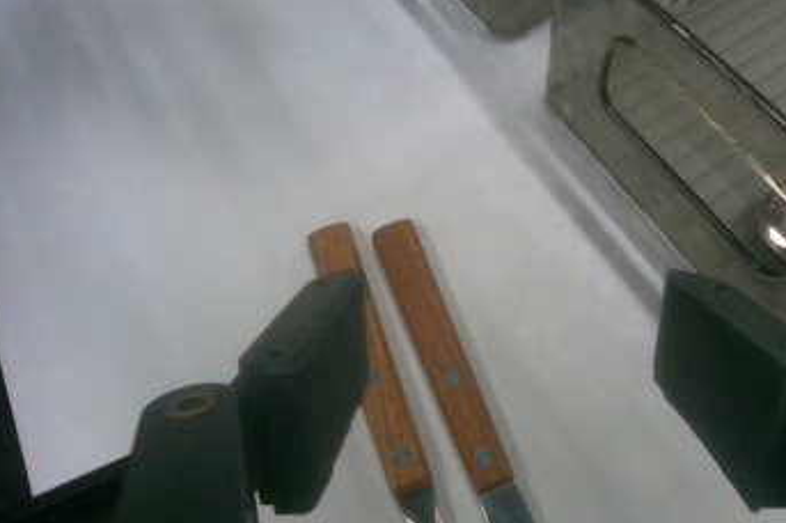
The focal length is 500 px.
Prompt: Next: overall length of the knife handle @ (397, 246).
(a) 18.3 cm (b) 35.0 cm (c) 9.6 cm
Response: c

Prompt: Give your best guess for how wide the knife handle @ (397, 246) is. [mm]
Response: 15 mm

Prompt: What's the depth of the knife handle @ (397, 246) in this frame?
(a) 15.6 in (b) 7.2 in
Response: b

